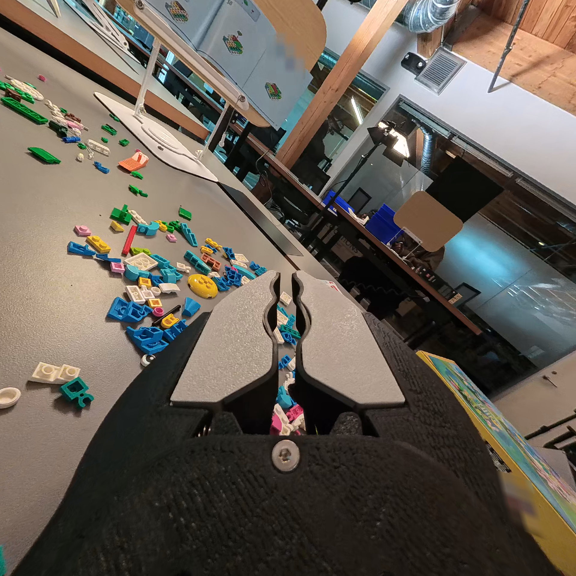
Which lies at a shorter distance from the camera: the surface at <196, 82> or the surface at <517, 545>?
the surface at <517, 545>
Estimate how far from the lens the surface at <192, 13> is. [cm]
41.0 centimeters
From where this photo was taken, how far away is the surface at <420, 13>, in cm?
239.0 centimeters
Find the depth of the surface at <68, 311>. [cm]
14.4 centimeters
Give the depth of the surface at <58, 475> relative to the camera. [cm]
9.6 centimeters
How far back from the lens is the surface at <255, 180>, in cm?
377.0 centimeters
